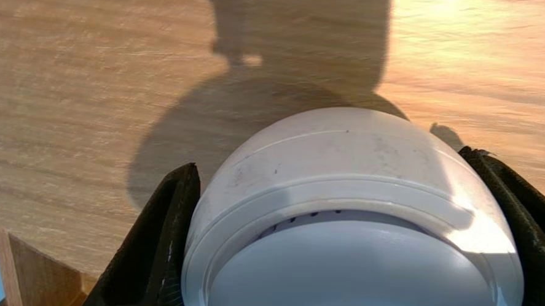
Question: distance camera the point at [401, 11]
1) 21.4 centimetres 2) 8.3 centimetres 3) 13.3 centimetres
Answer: 3

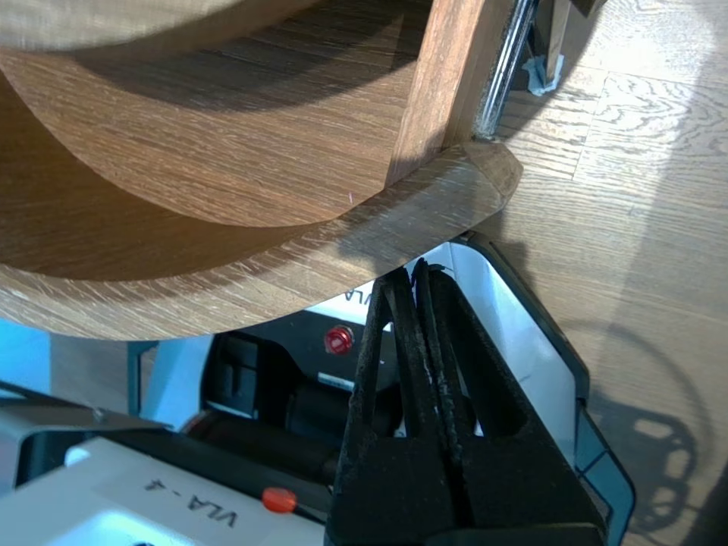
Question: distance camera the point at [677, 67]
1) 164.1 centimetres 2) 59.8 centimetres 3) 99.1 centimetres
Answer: 2

